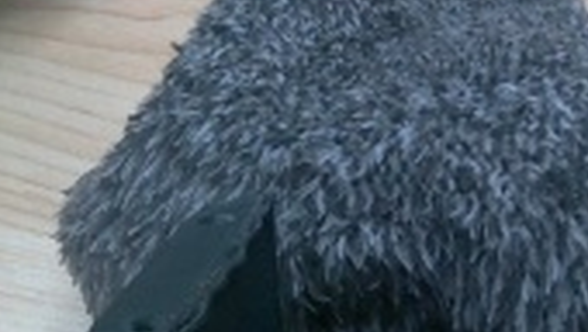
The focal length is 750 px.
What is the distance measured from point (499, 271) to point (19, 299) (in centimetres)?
13.6

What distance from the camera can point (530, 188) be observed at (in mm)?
100

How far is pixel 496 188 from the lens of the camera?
0.328 feet

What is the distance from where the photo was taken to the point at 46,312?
0.187 m

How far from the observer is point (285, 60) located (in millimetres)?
168

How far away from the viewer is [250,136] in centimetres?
14.1

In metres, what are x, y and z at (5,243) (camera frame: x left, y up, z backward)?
(0.071, -0.020, -0.205)

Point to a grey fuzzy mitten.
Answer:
(454, 81)

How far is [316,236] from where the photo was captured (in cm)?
10.6

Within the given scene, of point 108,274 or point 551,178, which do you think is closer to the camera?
point 551,178

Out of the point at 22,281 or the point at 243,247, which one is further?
the point at 22,281

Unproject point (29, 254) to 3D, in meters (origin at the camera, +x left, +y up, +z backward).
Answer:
(0.064, -0.022, -0.201)

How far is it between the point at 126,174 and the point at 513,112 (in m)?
0.077

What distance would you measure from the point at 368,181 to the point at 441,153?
0.012 metres

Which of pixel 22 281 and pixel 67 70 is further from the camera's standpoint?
pixel 67 70

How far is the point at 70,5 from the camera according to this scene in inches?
10.65

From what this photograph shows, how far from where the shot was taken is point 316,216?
0.110 metres
